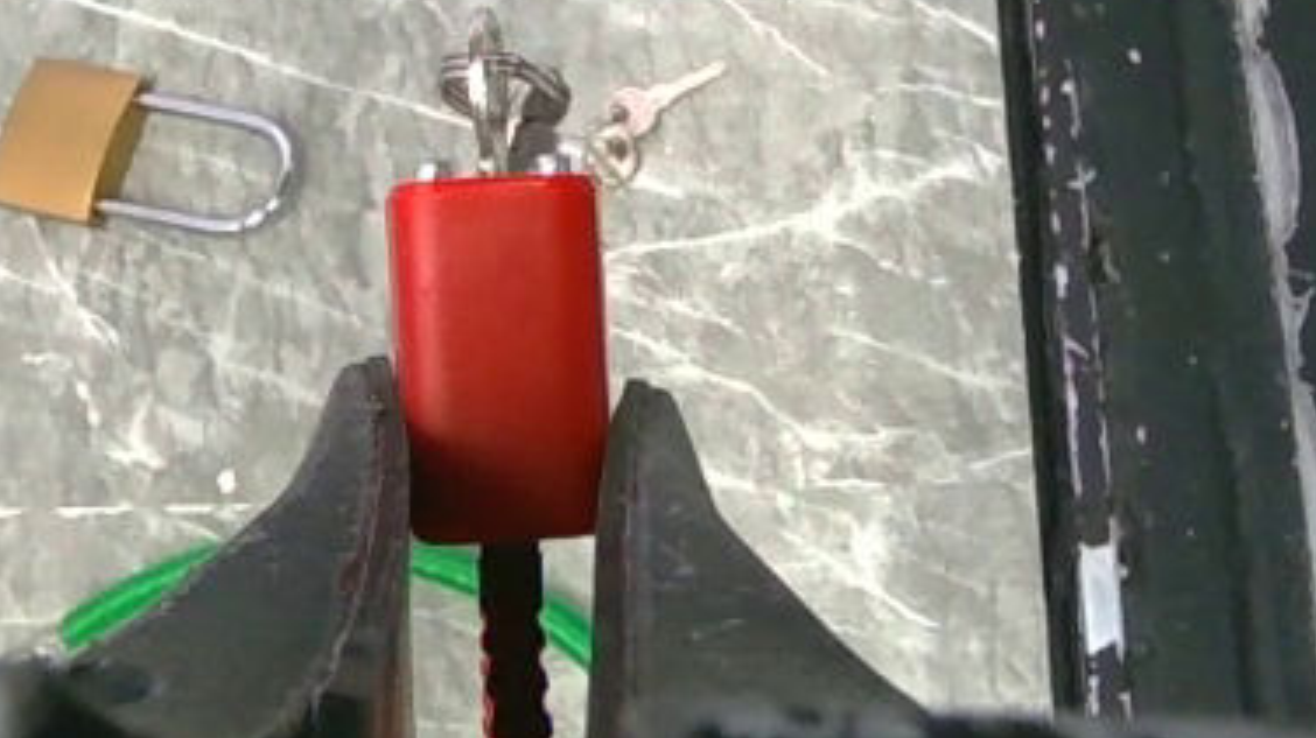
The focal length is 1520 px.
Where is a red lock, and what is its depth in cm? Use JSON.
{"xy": [502, 288], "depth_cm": 12.4}
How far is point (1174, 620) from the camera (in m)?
0.416
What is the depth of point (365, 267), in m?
0.508
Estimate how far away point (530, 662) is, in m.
0.126
